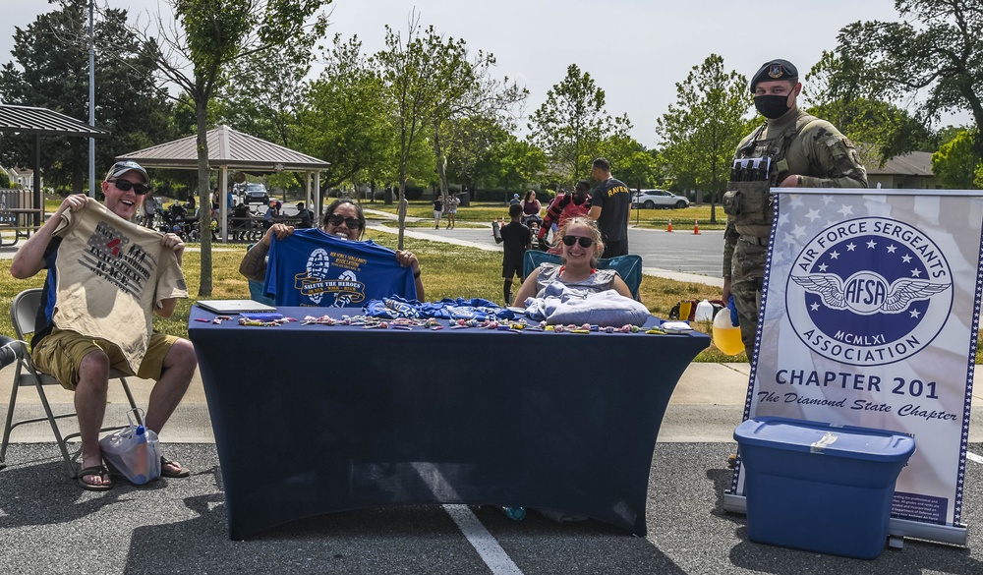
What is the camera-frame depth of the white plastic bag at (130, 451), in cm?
468.8
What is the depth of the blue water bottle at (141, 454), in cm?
468.4
